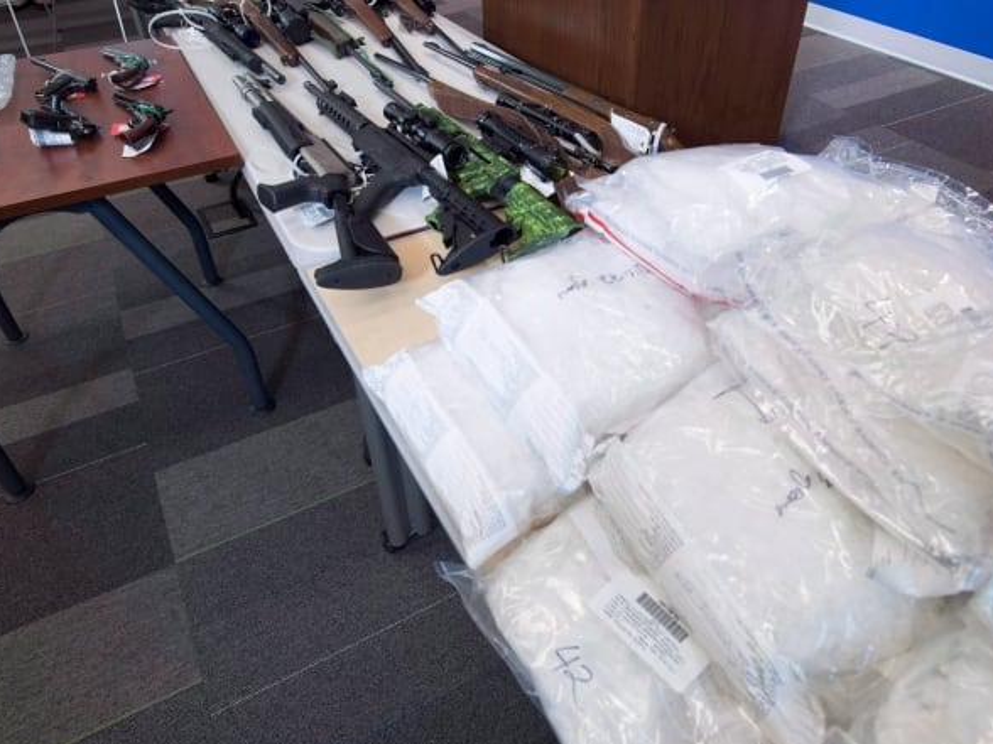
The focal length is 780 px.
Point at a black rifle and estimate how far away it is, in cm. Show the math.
Location: (407, 172)
Edges: (304, 86), (492, 255)
Apparent size = √((492 − 304)² + (255 − 86)²) = 253 px
Actual size ≈ 47.1 cm
Distance from the camera = focal length × actual size / apparent size = 780 × 47.1 / 253 = 145.2 cm
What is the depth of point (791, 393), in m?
0.92
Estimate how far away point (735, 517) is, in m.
0.87
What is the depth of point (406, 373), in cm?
110.0
